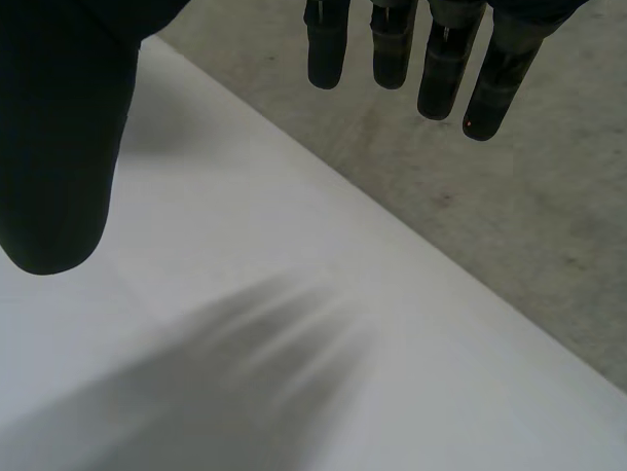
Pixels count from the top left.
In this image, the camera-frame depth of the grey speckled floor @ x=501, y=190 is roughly 62.5cm.
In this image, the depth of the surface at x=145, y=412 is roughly 27.9cm.
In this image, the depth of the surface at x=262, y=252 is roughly 46.5cm.
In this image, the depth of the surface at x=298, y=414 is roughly 32.9cm.
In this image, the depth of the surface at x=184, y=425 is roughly 28.4cm.
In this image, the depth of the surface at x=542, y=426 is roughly 43.9cm.
